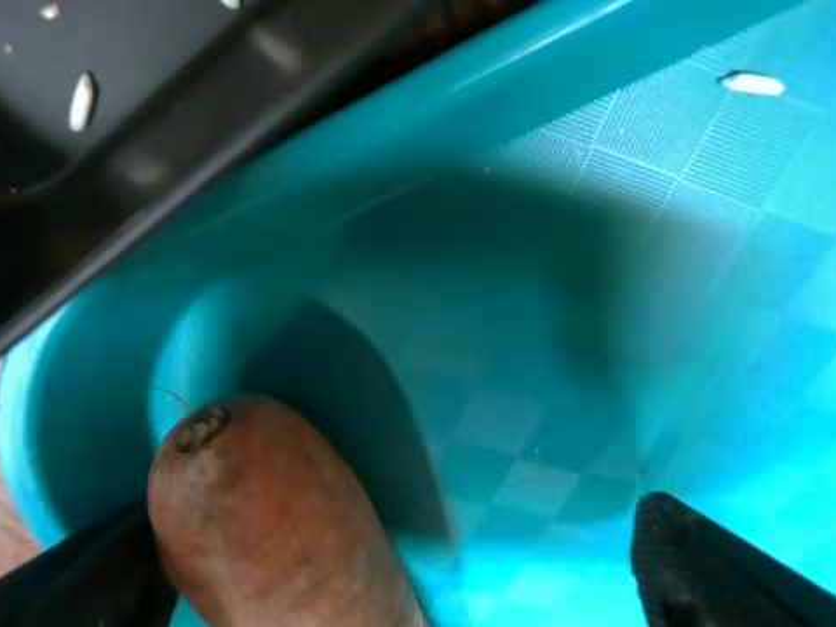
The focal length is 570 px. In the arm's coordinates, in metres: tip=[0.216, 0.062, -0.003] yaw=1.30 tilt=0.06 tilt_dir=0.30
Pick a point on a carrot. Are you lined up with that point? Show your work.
Carrot: at (279, 558)
Going straight down, the gripper lands at: (408, 485)
Gap right in the image ≈ -0.018 m
Gap up in the image ≈ 0.011 m, after correcting for the viewing angle (in raw pixels, the point is below the landing spot)
Image right, in the arm's axes = (cos(yaw), sin(yaw)) = (cos(1.30), sin(1.30)) = (0.267, 0.964)
Image up, in the arm's axes = (-sin(yaw), cos(yaw)) = (-0.964, 0.267)
Move = gap right × image right + gap up × image up = -0.018 × (0.267, 0.964) + 0.011 × (-0.964, 0.267) = (-0.015, -0.014) m
Target = tip + move = (0.216, 0.062) + (-0.015, -0.014) = (0.201, 0.048) m
Distance to move = √((-0.015)² + (-0.014)²) = 0.021 m
Lined up (within 0.02 m)? 0.021 ≥ 0.02, so no
